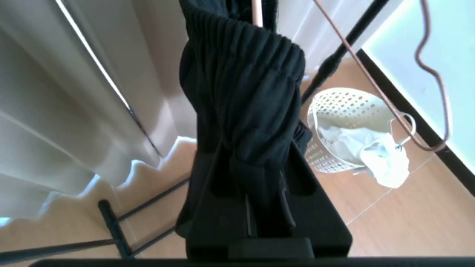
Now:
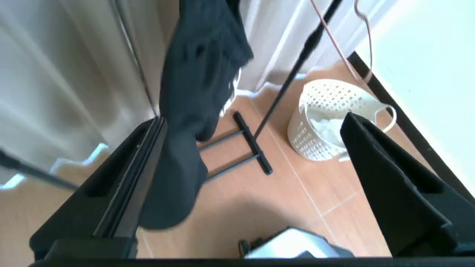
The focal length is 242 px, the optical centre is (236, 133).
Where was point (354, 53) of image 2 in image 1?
[361, 49]
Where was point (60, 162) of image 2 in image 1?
[53, 196]
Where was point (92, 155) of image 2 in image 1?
[88, 186]
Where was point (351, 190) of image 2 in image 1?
[366, 202]
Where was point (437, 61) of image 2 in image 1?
[455, 59]
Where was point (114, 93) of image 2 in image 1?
[102, 125]
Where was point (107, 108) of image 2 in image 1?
[97, 145]
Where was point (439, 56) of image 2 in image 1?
[458, 53]
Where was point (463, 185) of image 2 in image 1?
out of view
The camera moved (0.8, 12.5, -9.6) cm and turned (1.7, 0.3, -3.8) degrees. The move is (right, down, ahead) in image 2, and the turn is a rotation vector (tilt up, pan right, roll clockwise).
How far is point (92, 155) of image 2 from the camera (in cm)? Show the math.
Match in image 1: (88, 186)
Lens distortion: small
Corrected for the turn = (88, 186) rotated by (-1.7, -0.3, 3.8) degrees = (82, 184)
Disparity in y = 184 - 155 = 29 px
Pixels from centre = 184 - 133 = 51 px
Depth = (focal length * move down - pixels from centre * move ahead) / disparity = (242 * 12.5 - 51 * (-9.6)) / 29 = (3025 - (-489.6)) / 29 = 3514.6 / 29 = 121.2 cm
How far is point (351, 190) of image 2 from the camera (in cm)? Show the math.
Match in image 1: (366, 202)
Lens distortion: small
Corrected for the turn = (366, 202) rotated by (-1.7, -0.3, 3.8) degrees = (360, 218)
Disparity in y = 218 - 190 = 28 px
Pixels from centre = 218 - 133 = 85 px
Depth = (focal length * move down - pixels from centre * move ahead) / disparity = (242 * 12.5 - 85 * (-9.6)) / 28 = (3025 - (-816)) / 28 = 3841 / 28 = 137.2 cm
